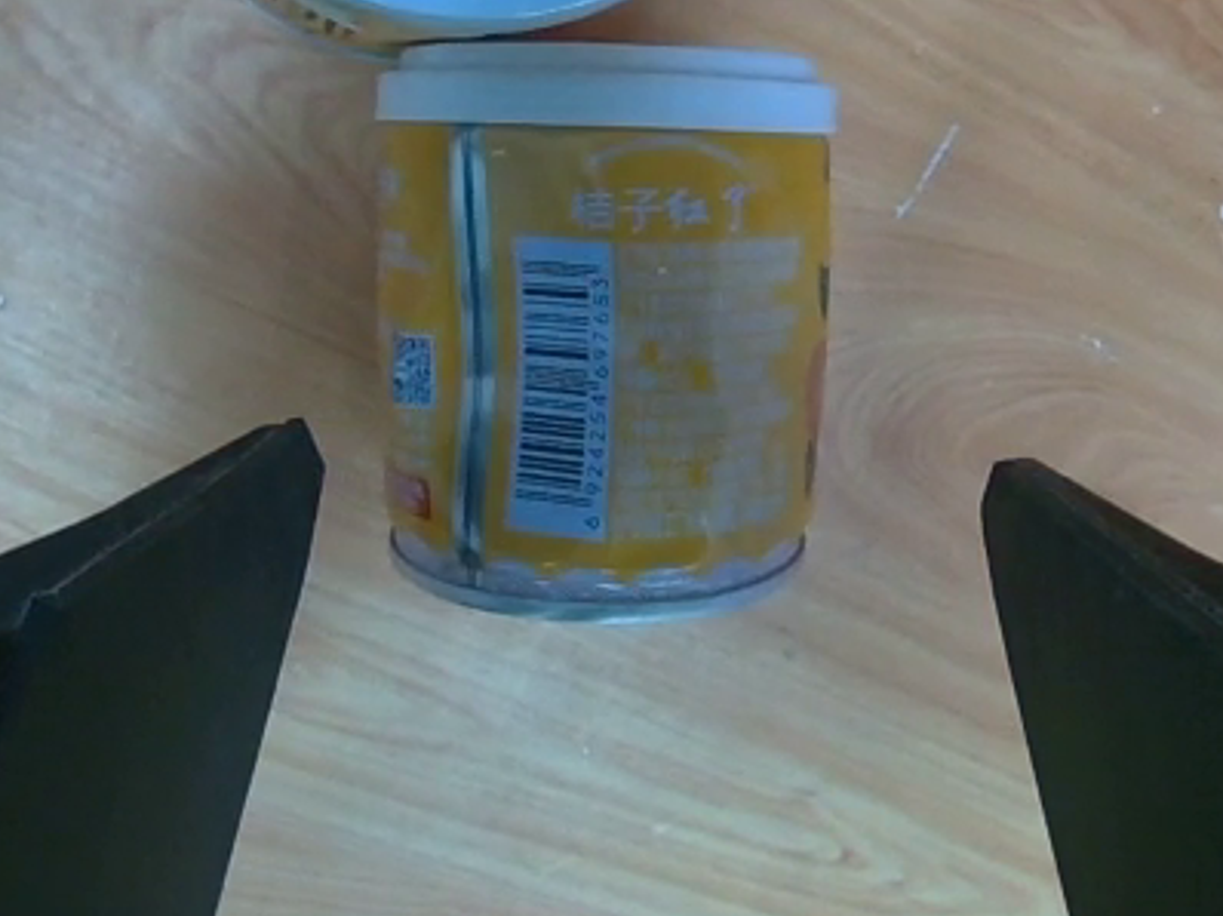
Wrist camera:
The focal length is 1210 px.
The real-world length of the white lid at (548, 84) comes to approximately 6 centimeters.
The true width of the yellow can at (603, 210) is 6 centimeters.
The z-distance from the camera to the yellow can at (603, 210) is 15 centimeters.
